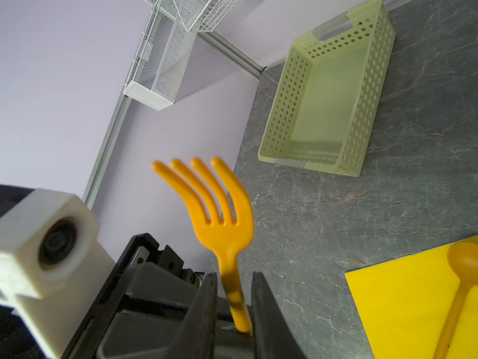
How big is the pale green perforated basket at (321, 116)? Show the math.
Physical size ≈ 29.4 cm
Opposite edges: (307, 169), (348, 10)
Apparent size = √((348 - 307)² + (169 - 10)²) = 164 px
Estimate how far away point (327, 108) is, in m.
0.476
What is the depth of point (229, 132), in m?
0.766
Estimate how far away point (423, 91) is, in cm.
33.7
